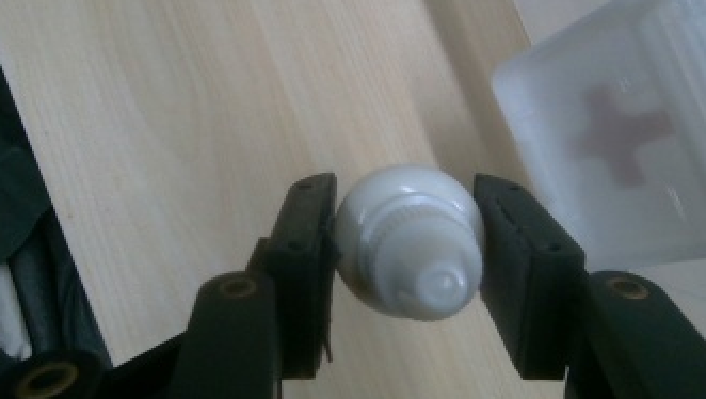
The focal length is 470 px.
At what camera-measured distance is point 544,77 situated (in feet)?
0.436

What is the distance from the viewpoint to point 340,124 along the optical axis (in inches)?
7.62

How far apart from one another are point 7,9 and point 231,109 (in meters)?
0.103

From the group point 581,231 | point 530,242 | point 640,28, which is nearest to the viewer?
point 530,242

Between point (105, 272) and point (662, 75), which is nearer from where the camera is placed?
point (662, 75)

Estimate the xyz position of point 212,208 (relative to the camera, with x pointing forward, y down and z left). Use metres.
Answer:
(0.195, 0.003, 0.059)

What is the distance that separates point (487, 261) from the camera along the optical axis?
0.305 ft

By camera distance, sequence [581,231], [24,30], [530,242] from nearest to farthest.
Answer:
[530,242]
[581,231]
[24,30]

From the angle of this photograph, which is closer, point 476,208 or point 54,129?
point 476,208

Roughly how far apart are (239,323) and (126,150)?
15.7 centimetres

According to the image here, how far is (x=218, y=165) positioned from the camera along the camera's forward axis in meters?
0.194

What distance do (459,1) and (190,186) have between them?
0.137 meters

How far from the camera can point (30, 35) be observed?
0.192m

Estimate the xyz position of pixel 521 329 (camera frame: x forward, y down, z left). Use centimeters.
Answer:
(7.8, 2.2, -2.8)

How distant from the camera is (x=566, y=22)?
0.628 ft

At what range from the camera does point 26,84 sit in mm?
193

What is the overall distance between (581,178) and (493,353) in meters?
0.095

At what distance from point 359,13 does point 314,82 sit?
0.113 ft

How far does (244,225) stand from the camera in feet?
0.640

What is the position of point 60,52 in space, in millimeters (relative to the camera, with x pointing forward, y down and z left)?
(192, -62, 123)

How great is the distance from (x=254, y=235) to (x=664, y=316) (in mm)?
156

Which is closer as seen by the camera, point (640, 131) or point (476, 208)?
point (476, 208)

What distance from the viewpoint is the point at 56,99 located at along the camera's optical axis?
0.633 ft
